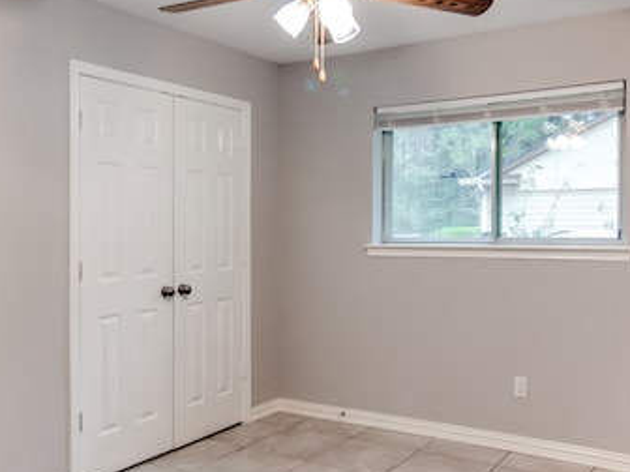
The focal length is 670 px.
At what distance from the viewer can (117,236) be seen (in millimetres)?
3574

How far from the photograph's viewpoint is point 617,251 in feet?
11.5

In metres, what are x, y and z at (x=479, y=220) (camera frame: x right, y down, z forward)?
(1.01, -0.10, 4.10)

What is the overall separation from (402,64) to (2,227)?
2.51 metres

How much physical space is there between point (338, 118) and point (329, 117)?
0.08 meters

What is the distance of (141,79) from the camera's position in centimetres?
369

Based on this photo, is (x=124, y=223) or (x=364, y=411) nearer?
(x=124, y=223)

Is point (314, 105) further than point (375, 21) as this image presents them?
Yes

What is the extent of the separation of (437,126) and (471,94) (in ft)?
1.02

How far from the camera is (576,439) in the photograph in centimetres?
368

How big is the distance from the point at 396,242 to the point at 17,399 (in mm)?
2381

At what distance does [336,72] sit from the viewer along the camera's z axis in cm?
448

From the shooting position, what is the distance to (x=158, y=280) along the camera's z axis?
3.85 m

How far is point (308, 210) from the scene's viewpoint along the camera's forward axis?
4657mm

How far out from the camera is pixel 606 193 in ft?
12.0

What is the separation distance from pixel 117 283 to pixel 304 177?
5.24 ft

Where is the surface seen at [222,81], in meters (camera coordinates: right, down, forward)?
(-0.59, -0.99, 4.25)

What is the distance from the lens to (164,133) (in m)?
3.84

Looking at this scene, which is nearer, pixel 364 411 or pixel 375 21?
pixel 375 21

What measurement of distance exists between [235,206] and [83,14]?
154 cm

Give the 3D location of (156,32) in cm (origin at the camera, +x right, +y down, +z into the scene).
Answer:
(-89, -115, 378)
